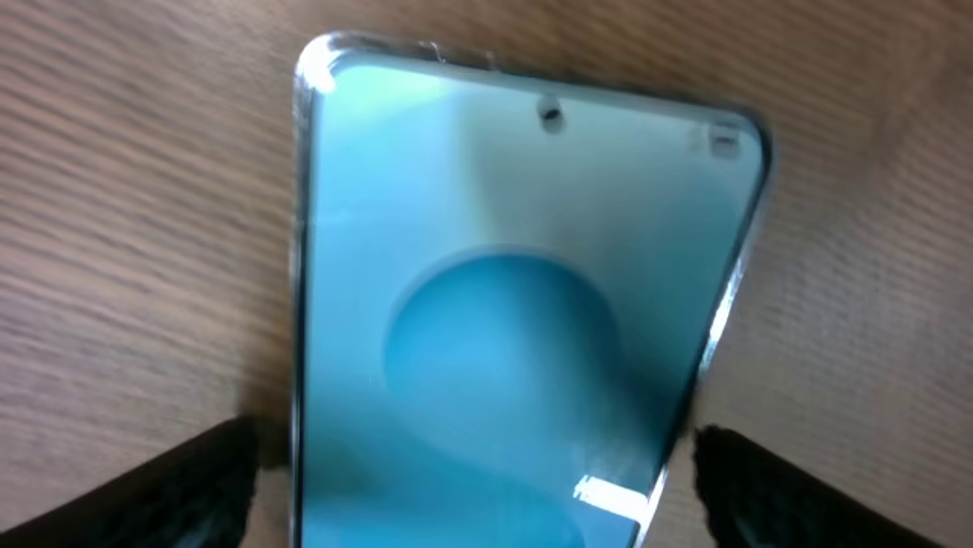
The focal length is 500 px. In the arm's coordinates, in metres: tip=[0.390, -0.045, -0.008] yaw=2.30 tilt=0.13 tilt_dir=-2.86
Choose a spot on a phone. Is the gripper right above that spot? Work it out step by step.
Phone: pixel (528, 207)
Where the gripper would land: (482, 450)
Offset right in the image ≈ 0.007 m
Offset up in the image ≈ 0.048 m
Image right, in the arm's axes = (cos(yaw), sin(yaw)) = (cos(2.30), sin(2.30)) = (-0.666, 0.746)
Image up, in the arm's axes = (-sin(yaw), cos(yaw)) = (-0.746, -0.666)
Move = offset right × image right + offset up × image up = 0.007 × (-0.666, 0.746) + 0.048 × (-0.746, -0.666) = (-0.040, -0.027) m
Goal = tip + move = (0.390, -0.045) + (-0.040, -0.027) = (0.350, -0.072) m
Distance to move = √((-0.040)² + (-0.027)²) = 0.048 m
Lined up (within 0.02 m)? 0.048 ≥ 0.02, so no
